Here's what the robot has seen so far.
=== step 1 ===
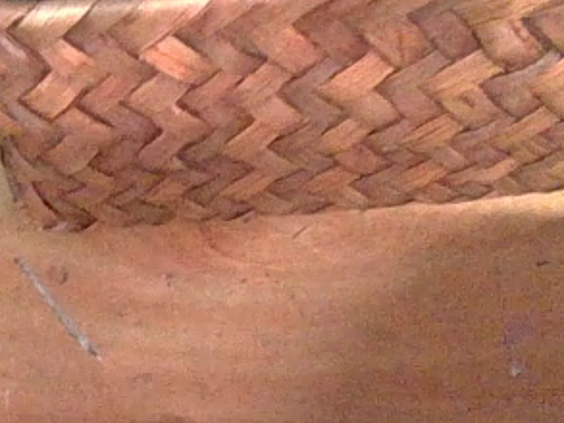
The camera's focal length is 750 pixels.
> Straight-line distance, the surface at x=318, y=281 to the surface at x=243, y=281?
Roughly 1.9 cm.
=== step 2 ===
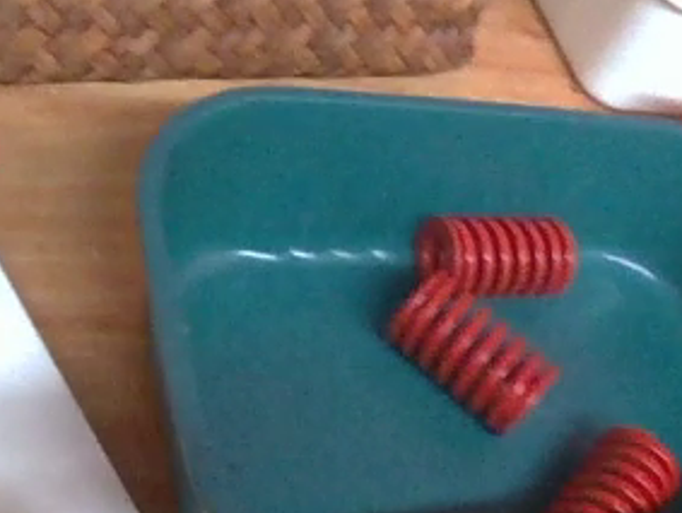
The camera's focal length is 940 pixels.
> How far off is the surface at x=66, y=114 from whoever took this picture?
It's roughly 34.1 cm from the lens.
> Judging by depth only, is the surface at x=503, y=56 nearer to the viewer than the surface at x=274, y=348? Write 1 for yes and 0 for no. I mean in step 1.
1
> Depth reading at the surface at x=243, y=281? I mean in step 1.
Maybe 19.1 cm.
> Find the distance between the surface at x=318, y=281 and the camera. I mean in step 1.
It's 19.3 cm away.
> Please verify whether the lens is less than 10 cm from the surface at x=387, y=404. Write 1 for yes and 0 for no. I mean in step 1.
0
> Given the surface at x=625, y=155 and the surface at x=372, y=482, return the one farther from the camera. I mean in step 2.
The surface at x=625, y=155 is the farther one.
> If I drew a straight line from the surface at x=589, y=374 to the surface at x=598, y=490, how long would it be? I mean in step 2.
Roughly 7.1 cm.
